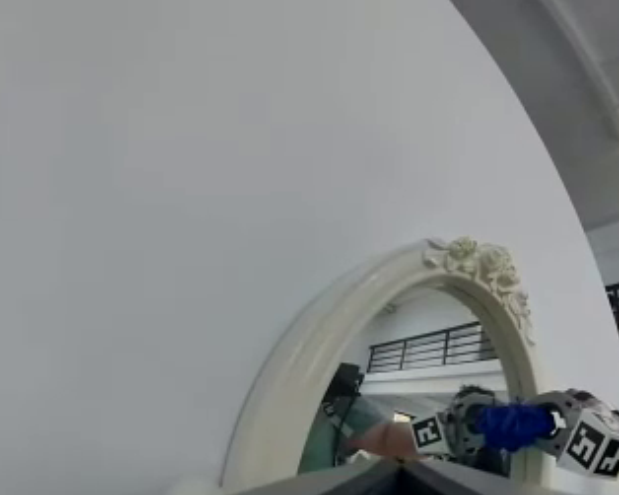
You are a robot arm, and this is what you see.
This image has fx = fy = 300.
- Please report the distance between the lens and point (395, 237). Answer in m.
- 0.409 m or so.
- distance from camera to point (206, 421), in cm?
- Maybe 23.3 cm.
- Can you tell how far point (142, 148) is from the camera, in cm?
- Somewhere near 29.7 cm.
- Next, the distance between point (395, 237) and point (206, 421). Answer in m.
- Approximately 0.319 m.
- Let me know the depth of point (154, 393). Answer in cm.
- Looks like 22.6 cm.
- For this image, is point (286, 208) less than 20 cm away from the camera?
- no
